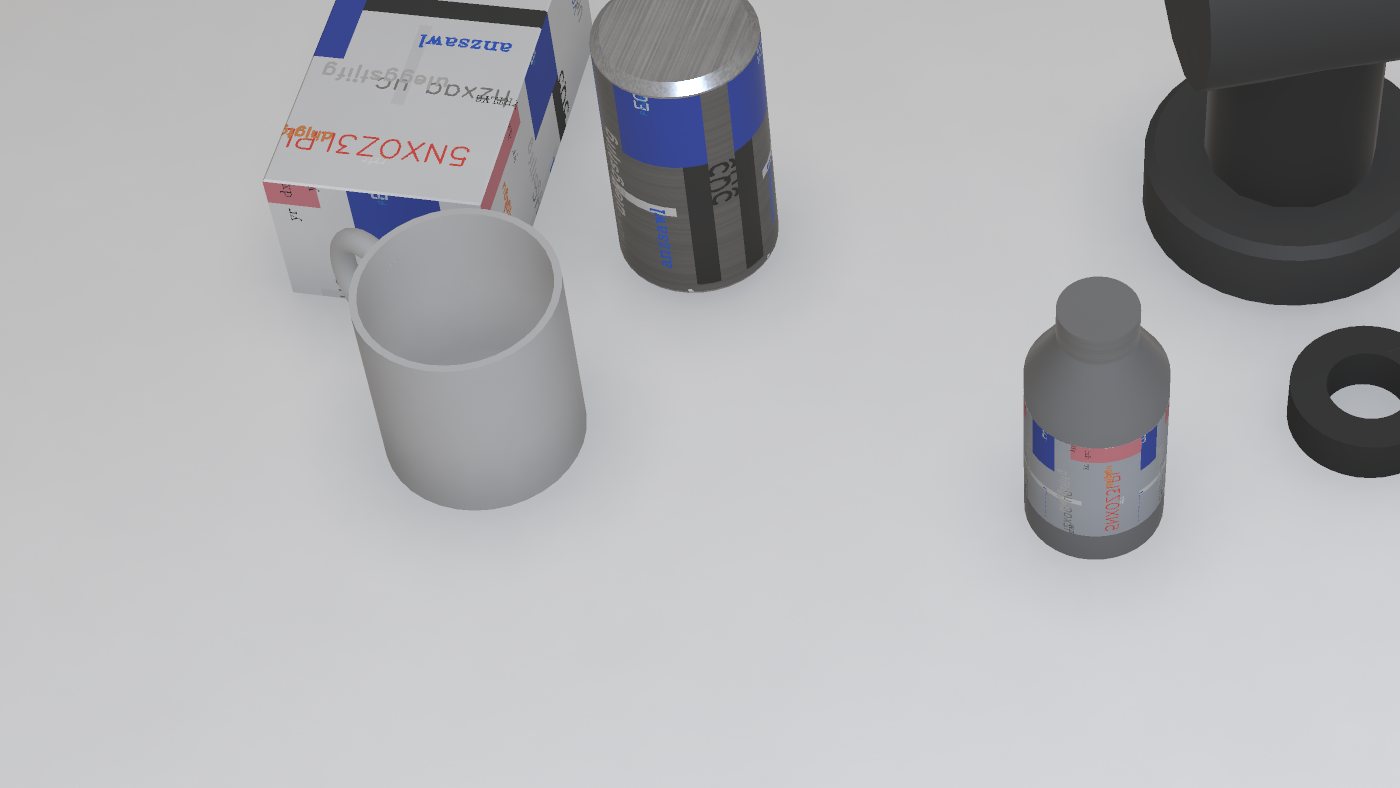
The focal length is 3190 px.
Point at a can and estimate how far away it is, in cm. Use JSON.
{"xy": [686, 139], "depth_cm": 122.5}
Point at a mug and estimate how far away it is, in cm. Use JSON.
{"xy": [458, 317], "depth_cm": 126.9}
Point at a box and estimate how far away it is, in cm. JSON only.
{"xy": [422, 119], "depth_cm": 127.8}
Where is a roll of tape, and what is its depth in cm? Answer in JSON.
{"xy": [1333, 425], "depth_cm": 120.9}
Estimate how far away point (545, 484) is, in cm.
124.2
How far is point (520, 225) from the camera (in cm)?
121.6
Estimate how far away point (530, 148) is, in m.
1.311
